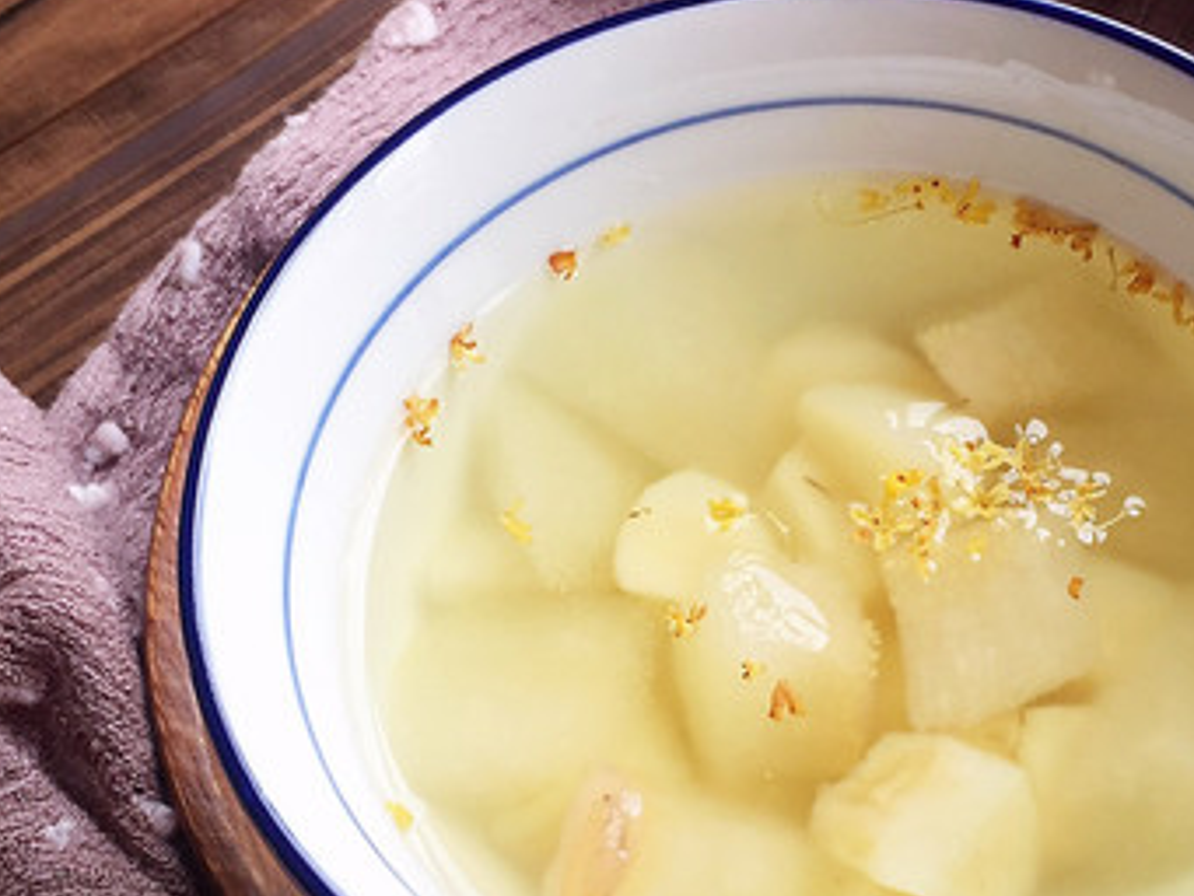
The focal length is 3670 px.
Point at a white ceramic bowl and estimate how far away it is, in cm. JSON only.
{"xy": [758, 127], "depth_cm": 46.4}
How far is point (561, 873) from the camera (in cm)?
43.3
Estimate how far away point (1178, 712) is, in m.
0.437
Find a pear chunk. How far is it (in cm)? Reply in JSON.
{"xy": [530, 705], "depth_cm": 44.5}
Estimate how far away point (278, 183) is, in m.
0.487
